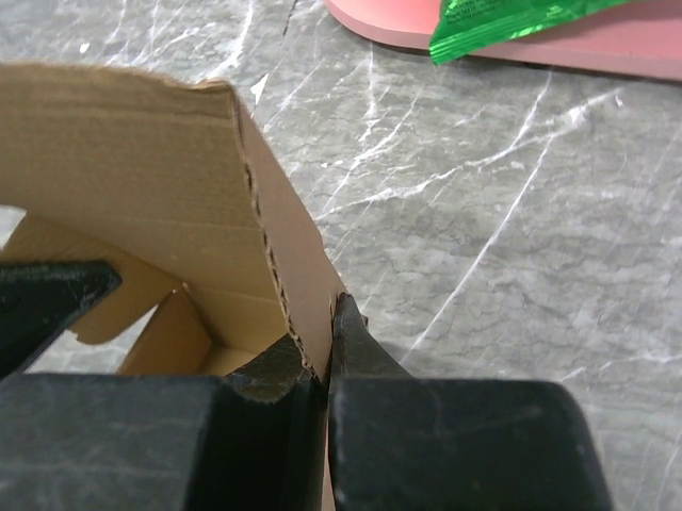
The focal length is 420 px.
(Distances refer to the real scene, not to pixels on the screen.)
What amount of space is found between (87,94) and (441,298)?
223mm

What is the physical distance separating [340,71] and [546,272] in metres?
0.209

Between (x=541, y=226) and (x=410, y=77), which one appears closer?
(x=541, y=226)

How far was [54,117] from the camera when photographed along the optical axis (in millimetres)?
82

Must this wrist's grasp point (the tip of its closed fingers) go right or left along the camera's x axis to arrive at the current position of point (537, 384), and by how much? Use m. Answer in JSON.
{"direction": "right", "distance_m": 0.021}

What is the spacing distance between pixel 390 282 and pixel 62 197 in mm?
188

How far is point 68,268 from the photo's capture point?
16.5 centimetres

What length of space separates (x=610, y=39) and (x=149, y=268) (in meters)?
0.306

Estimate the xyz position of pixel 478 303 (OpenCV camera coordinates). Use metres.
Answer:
(0.080, 0.031, 0.258)

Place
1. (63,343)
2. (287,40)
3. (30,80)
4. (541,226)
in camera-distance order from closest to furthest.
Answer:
(30,80)
(541,226)
(63,343)
(287,40)

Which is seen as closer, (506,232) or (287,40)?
(506,232)

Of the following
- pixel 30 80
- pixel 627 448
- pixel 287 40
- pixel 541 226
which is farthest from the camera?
pixel 287 40

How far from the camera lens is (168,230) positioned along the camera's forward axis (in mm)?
134

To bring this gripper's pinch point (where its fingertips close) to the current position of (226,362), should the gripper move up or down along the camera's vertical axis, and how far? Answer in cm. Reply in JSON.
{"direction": "down", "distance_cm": 4.8}

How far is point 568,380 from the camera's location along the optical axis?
238 mm

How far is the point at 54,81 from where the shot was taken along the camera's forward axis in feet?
0.240

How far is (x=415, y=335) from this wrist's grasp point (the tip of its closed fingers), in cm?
12.2

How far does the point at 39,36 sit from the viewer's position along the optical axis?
38.1 centimetres

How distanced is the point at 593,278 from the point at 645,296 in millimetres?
30

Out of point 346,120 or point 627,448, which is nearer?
point 627,448

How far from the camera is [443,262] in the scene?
268 mm

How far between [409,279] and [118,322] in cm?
16.5

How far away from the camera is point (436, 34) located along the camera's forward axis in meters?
0.263

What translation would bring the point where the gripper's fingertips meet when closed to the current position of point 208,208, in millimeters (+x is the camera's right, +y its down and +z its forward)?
(-31, -30, -40)

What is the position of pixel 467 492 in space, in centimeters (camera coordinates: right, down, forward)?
(0.8, 1.7, 2.9)

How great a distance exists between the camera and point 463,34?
262 millimetres

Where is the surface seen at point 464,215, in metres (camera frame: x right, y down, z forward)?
(0.076, -0.025, 0.276)
